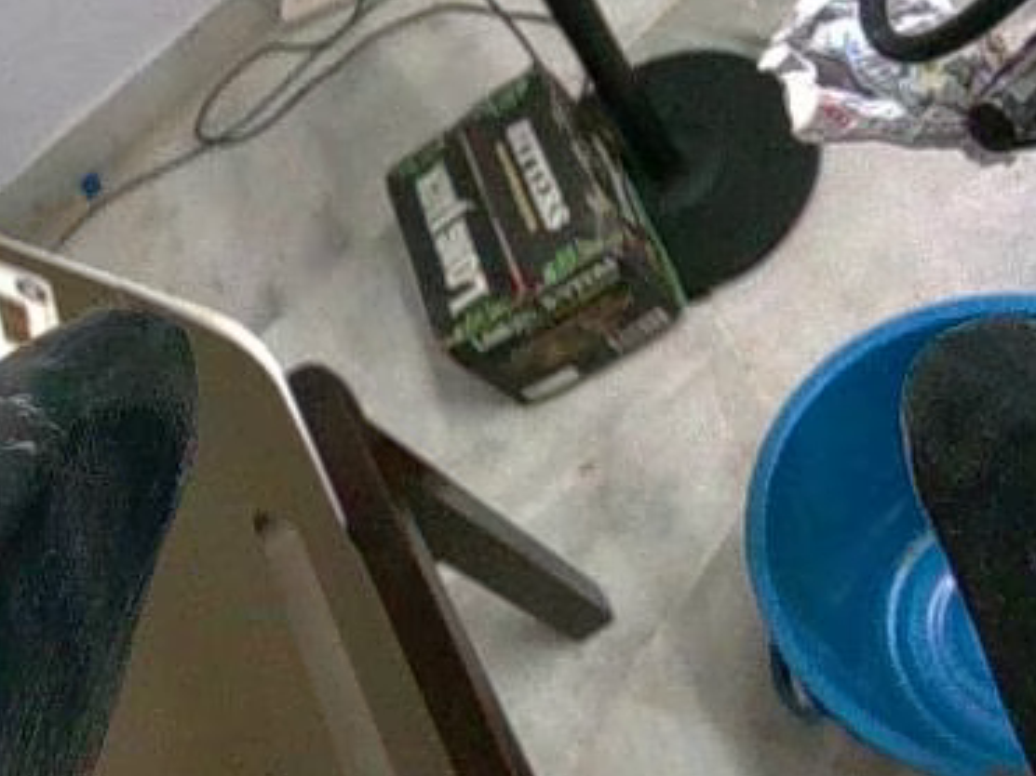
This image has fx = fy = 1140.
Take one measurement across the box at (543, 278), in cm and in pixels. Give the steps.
True span: about 25.8 cm
Opposite edges: (463, 119), (591, 373)
Span in pixels = sqrt((591 - 463)^2 + (373 - 119)^2) = 284 px
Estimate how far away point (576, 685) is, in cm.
90.2
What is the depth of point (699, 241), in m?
1.025
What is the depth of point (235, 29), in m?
1.471
